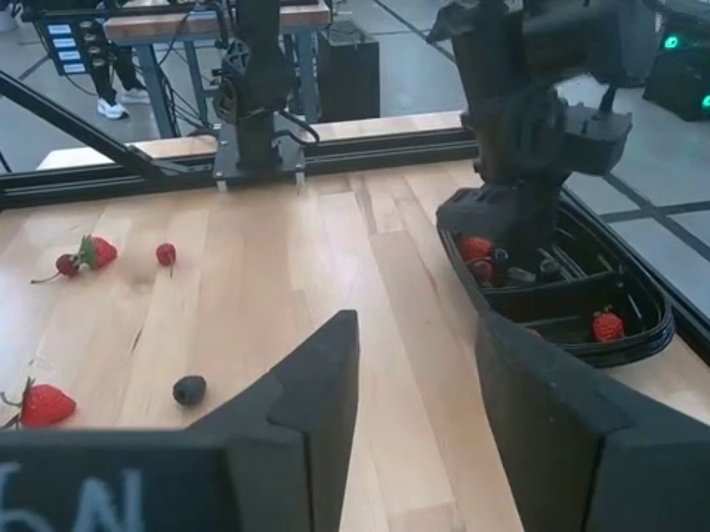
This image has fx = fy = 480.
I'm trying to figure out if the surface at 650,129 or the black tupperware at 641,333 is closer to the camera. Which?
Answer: The black tupperware at 641,333, it seems.
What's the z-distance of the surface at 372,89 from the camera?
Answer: I'd estimate 260.0 centimeters.
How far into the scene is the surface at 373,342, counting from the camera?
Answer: Looks like 42.9 centimeters.
